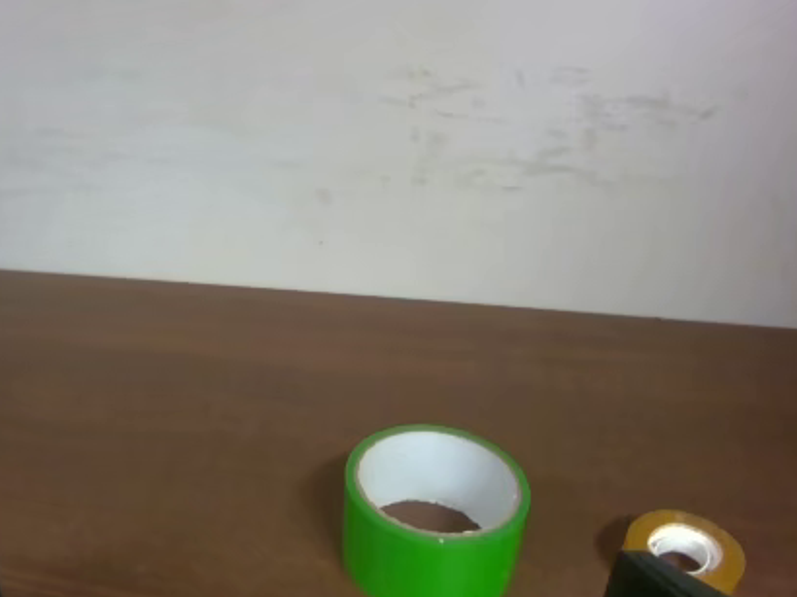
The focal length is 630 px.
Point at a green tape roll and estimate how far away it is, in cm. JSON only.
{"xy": [436, 574], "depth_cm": 28.1}
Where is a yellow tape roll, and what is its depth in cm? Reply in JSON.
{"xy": [669, 531], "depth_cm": 32.4}
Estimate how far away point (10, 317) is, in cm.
58.0
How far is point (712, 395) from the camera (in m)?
0.476
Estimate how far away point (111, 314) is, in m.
0.591
